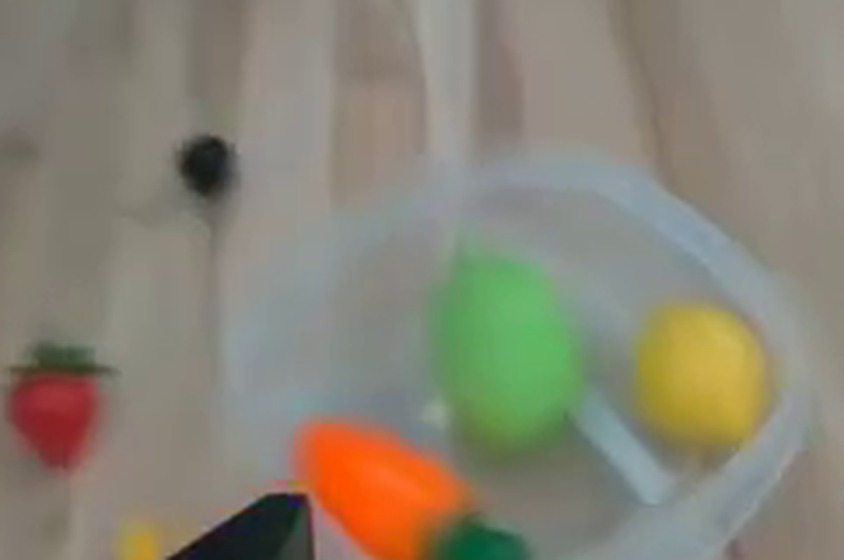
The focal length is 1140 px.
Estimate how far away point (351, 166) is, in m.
0.494
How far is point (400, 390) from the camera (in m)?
0.413
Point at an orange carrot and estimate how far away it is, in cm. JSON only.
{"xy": [376, 484], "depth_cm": 34.6}
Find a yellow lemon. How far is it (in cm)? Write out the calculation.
Pixel: (695, 372)
Edge pixels: (702, 302), (702, 453)
Span in the image = 453 - 302 = 151 px
Physical span ≈ 4.9 cm
Distance from the camera = focal length · physical span / span in the image = 1140 · 4.9 / 151 = 37.0 cm
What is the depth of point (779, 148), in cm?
47.9
